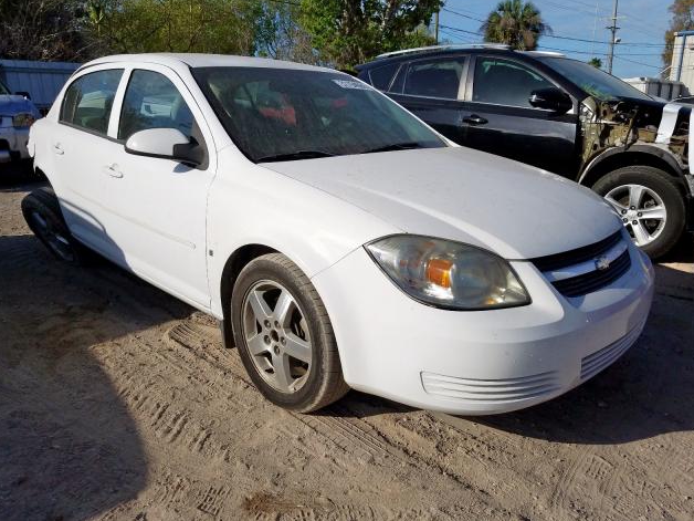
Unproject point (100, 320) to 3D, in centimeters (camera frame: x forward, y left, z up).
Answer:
(391, 159, -38)

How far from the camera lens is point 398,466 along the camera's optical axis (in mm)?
2509

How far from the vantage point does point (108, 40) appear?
87.9ft

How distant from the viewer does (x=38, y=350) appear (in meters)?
3.50

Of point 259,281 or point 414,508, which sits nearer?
point 414,508

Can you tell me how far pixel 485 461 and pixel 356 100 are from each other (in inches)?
90.6

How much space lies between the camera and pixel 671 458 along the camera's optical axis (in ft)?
8.51

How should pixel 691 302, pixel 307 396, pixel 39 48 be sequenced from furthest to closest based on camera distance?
1. pixel 39 48
2. pixel 691 302
3. pixel 307 396

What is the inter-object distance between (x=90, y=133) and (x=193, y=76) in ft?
3.71

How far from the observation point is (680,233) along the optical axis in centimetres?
496

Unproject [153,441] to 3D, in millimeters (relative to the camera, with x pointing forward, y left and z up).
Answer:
(2659, 849, -793)

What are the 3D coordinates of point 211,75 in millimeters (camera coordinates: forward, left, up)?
(3384, 755, 1029)

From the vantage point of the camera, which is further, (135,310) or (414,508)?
(135,310)

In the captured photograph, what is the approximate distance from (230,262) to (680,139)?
394cm

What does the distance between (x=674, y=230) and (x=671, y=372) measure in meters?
2.04

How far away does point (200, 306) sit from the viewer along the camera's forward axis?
3264mm

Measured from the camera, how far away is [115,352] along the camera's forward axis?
3.48 metres

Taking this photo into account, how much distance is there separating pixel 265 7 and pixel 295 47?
6721 mm

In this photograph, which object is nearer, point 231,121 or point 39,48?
point 231,121

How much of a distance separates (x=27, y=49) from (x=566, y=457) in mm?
24291

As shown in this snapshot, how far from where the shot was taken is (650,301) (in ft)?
9.52

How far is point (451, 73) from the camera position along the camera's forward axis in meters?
6.08

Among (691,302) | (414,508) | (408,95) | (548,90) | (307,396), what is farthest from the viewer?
(408,95)
